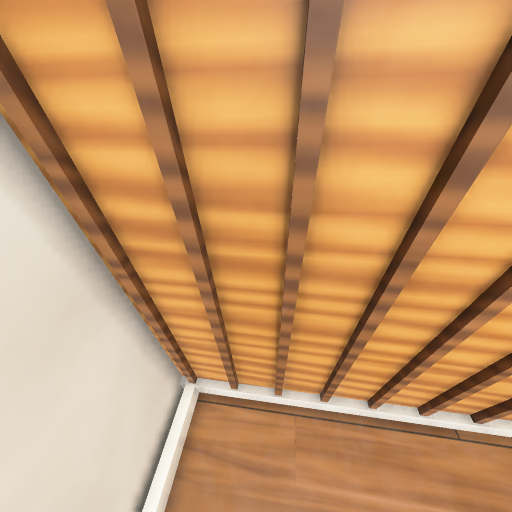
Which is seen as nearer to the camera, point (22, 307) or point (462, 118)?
point (462, 118)

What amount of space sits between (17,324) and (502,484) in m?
1.02

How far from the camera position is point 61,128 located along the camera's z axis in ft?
0.68

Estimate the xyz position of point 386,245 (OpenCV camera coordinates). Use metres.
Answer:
(0.156, -0.013, 0.248)

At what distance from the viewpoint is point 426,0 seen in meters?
0.13

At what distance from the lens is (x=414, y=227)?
22.0 centimetres

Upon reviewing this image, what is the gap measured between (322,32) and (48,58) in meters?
0.22

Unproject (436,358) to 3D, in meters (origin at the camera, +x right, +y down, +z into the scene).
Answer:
(0.317, 0.180, 0.365)

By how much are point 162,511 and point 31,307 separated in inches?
22.91

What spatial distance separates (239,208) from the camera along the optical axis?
241mm

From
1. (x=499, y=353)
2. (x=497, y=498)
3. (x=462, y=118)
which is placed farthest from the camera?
(x=497, y=498)

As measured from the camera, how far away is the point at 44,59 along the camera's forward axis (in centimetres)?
17.3

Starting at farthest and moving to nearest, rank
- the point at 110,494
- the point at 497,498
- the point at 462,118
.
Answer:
the point at 497,498 → the point at 110,494 → the point at 462,118

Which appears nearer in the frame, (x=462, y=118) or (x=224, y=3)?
(x=224, y=3)

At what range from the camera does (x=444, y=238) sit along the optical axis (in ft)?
0.76

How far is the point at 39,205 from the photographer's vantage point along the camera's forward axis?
243 mm

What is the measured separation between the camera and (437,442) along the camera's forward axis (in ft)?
1.85

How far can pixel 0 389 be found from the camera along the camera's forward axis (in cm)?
21.9

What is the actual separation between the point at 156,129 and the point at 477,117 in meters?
0.25

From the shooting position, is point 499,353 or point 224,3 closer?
point 224,3

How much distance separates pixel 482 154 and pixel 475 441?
0.82 m

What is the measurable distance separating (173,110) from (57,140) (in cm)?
13.3

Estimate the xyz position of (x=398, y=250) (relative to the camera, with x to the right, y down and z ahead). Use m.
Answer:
(0.169, -0.007, 0.247)
